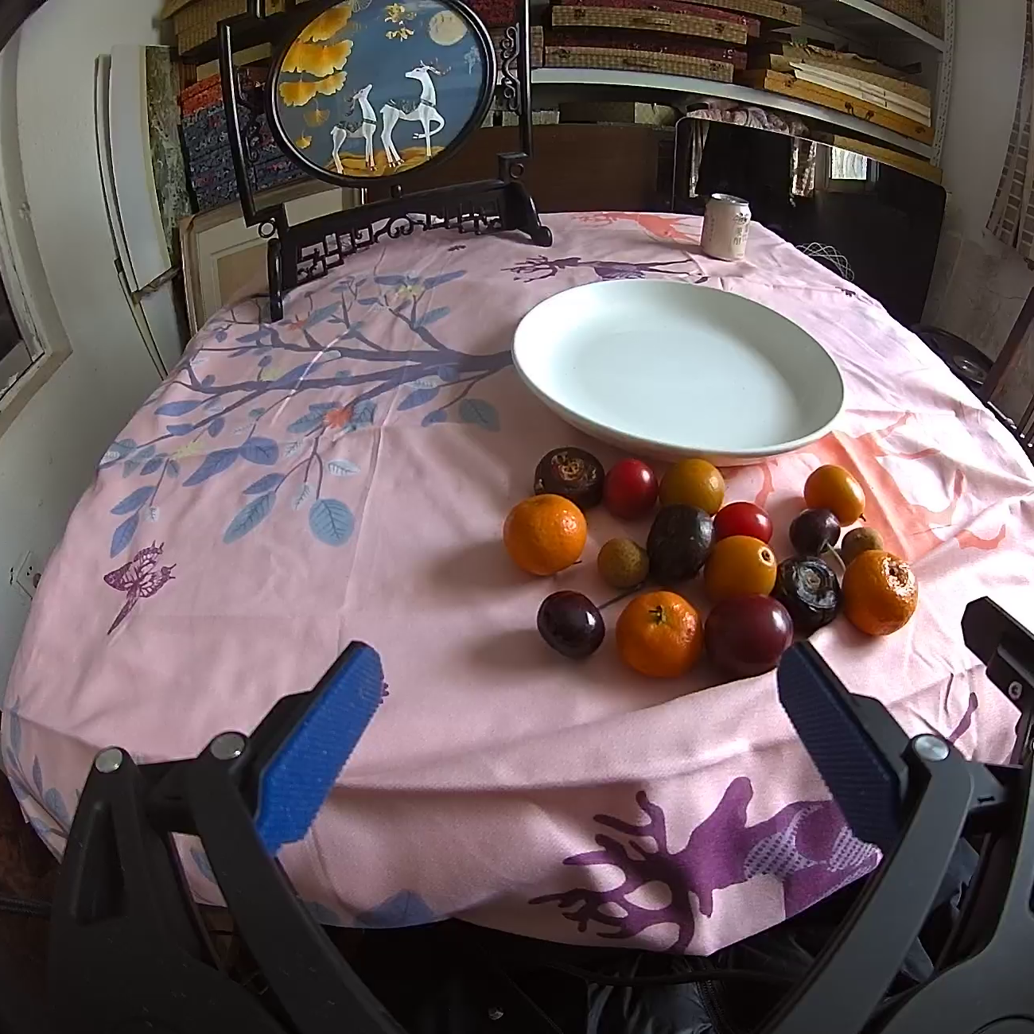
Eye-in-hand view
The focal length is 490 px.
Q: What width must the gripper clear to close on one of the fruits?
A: 3.3 cm
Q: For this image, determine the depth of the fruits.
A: 22.6 cm
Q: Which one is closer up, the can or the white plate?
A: the white plate
